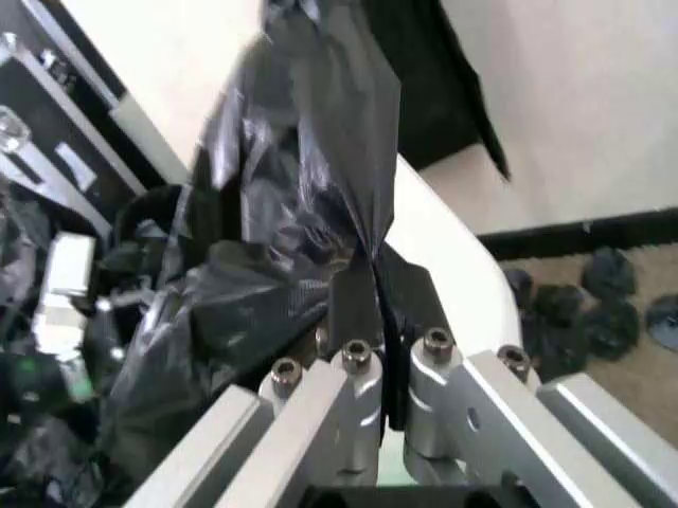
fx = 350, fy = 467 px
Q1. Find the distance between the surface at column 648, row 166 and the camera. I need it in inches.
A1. 17.4 in

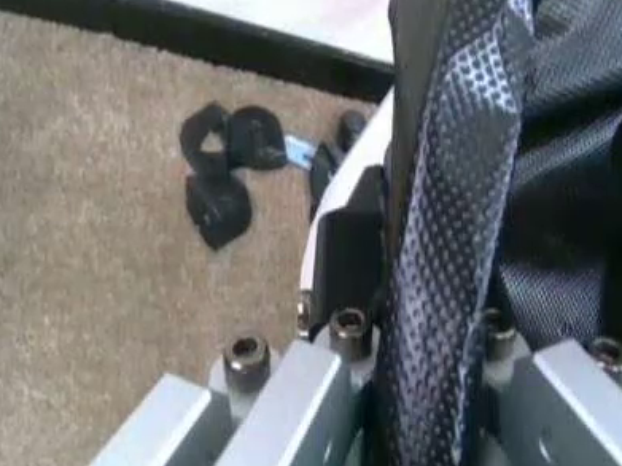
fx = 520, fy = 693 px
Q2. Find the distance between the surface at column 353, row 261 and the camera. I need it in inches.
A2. 4.6 in

